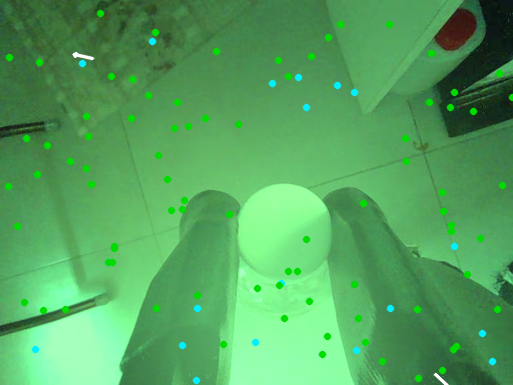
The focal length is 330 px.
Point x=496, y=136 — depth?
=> 23.1 inches.
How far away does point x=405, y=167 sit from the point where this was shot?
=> It's about 24.4 inches away.
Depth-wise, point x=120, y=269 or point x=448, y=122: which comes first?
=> It's point x=448, y=122.
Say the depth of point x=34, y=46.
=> Maybe 29.7 inches.
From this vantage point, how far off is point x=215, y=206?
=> Point x=215, y=206 sits about 3.3 inches away.
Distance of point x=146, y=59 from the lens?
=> It's roughly 28.0 inches from the lens.
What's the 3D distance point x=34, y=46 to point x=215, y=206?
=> That's roughly 35.9 inches.
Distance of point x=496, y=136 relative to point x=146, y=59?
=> Best guess: 28.3 inches.
